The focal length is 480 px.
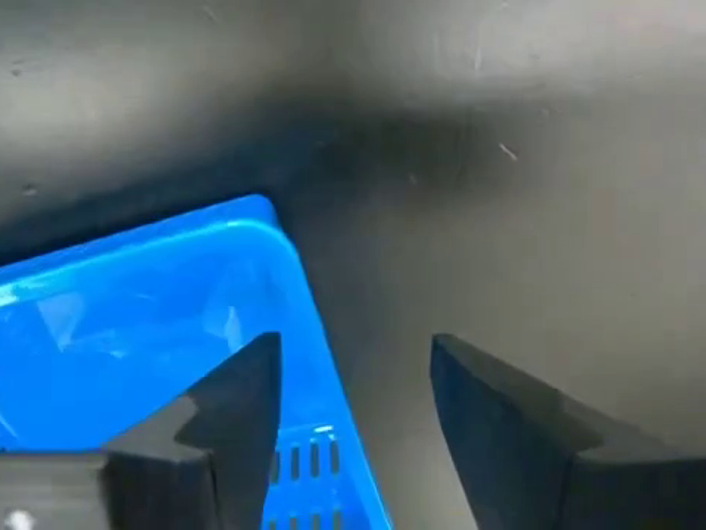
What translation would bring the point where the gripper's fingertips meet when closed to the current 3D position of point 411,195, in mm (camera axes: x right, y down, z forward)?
(18, -43, 52)

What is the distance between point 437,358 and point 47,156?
0.138 m

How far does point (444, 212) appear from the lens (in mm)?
165

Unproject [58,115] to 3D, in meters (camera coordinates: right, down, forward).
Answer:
(-0.093, -0.047, 0.142)

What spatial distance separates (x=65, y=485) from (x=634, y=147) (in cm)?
17.5

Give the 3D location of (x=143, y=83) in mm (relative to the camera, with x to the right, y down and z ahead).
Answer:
(-64, -55, 139)

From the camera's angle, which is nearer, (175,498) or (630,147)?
(175,498)

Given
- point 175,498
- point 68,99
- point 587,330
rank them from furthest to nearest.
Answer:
point 587,330 → point 68,99 → point 175,498

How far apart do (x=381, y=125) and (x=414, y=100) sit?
0.040ft

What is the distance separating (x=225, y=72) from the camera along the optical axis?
0.139m

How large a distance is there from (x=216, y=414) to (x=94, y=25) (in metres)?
0.125

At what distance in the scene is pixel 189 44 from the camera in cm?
13.5

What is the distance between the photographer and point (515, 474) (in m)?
0.072

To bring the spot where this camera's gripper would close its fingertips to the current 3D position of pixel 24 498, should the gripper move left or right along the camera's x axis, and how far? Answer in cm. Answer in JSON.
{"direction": "left", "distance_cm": 2.6}

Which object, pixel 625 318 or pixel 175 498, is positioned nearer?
pixel 175 498

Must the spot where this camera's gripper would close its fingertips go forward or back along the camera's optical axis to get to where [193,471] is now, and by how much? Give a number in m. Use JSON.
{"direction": "back", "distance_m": 0.060}

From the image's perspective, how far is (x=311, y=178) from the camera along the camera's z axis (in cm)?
15.7

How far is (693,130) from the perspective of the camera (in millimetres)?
156

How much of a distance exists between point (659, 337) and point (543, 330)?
47 millimetres

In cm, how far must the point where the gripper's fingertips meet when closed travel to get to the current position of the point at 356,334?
8.1

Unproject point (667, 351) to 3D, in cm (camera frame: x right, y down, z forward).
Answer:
(12.6, 3.5, 20.0)

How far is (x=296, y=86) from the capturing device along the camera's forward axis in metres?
0.143

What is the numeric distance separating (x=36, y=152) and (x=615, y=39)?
0.594 feet

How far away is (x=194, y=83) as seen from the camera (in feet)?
0.460

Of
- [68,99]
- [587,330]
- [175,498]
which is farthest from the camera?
[587,330]

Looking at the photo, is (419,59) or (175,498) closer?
(175,498)

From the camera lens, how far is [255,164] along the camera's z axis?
0.503ft
